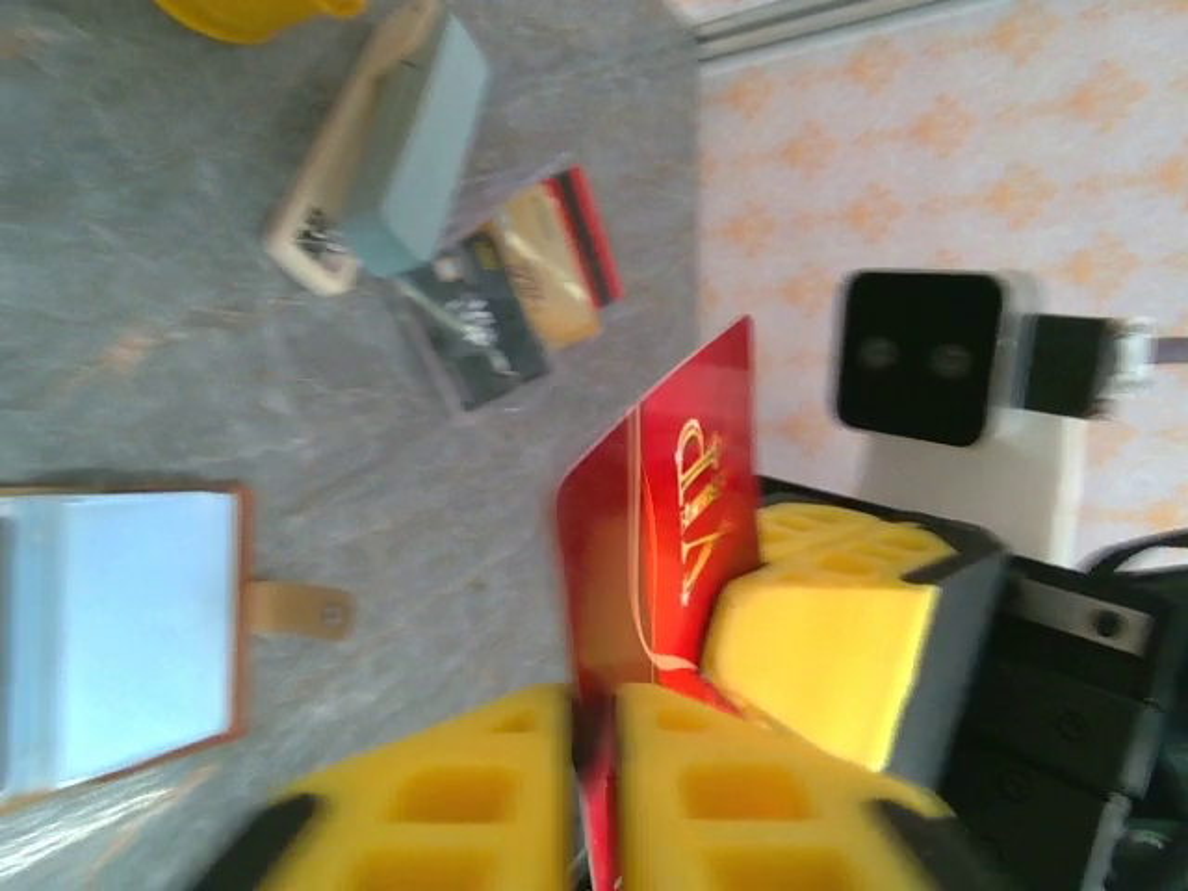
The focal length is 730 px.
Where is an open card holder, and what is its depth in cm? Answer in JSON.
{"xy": [112, 632], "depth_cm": 25.1}
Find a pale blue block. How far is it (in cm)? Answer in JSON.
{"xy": [409, 130], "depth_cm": 30.0}
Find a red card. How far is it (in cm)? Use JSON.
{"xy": [678, 483], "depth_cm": 10.0}
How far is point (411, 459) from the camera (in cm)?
39.1
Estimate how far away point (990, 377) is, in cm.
16.8
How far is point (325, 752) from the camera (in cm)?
34.5
